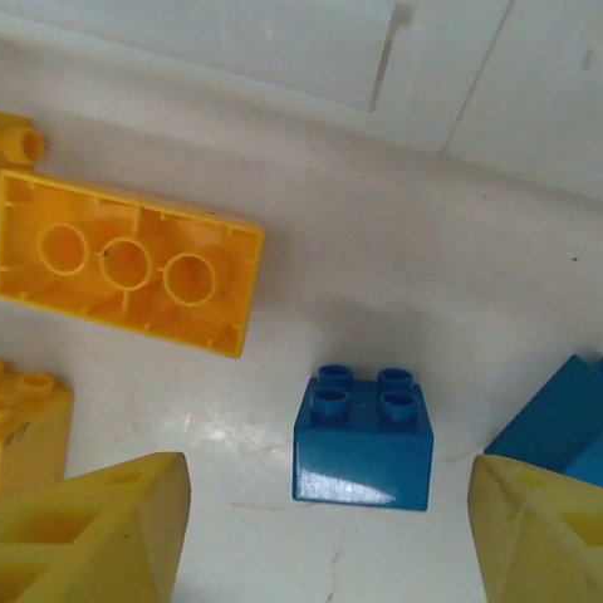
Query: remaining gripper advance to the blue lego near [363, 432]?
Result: Around 0.017 m
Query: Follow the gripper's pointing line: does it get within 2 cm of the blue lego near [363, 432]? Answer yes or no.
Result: Yes
